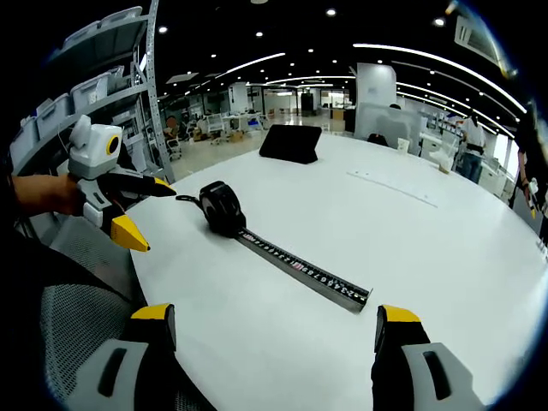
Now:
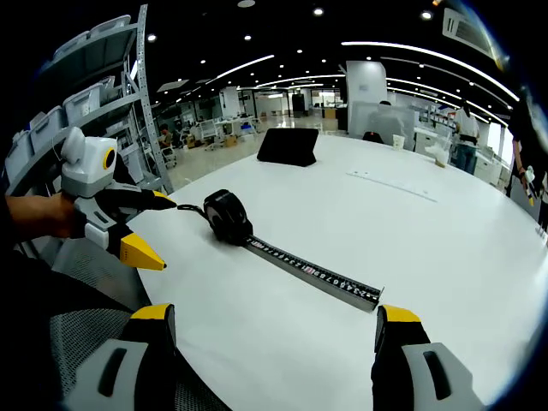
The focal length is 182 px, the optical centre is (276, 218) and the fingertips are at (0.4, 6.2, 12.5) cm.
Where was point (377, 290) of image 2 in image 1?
[365, 291]
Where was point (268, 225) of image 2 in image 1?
[263, 219]
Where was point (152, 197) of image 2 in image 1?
[153, 183]
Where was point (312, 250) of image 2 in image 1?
[305, 247]
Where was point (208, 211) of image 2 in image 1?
[203, 201]
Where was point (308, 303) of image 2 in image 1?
[294, 299]
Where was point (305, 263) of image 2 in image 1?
[294, 258]
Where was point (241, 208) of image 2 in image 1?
[234, 200]
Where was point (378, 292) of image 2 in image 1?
[367, 293]
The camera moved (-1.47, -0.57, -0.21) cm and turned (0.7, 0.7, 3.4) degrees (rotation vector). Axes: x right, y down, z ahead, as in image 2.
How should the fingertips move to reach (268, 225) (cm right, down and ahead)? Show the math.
Match in image 1: (263, 219)
Lens distortion: small
With the camera's turn undone = (263, 219) rotated by (-0.7, -0.7, -3.4) degrees = (261, 222)
Shift in x = 261 - 268 = -7 px, too small to triangulate
Estimated depth ~ 34.3 cm
Right of the camera = (x - centre x) * depth / focal length = (268 - 276) * 34.3 / 182 = -1.5 cm
Down from the camera = (y - centre y) * depth / focal length = (225 - 218) * 34.3 / 182 = 1.3 cm
From the fingertips = (right, down, depth) - fingertips = (-1.5, 1.3, 34.3) - (0.4, 6.2, 12.5) = (-1.9, -4.9, 21.8) cm
Between the fingers? no
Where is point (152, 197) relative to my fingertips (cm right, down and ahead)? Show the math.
Match in image 1: (153, 183)
Lens distortion: too large to triangulate
Estimated depth ~ 23.0 cm
Right of the camera ~ -18.9 cm
Down from the camera ~ -3.2 cm
From the fingertips = (right, down, depth) - fingertips = (-18.9, -3.2, 23.0) - (0.4, 6.2, 12.5) = (-19.3, -9.4, 10.5) cm
Between the fingers? no
